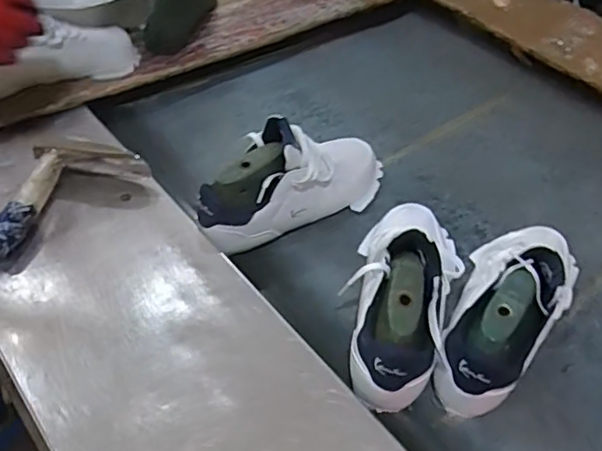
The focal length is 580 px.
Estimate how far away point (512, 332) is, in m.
0.558
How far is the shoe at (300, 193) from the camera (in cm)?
73.5
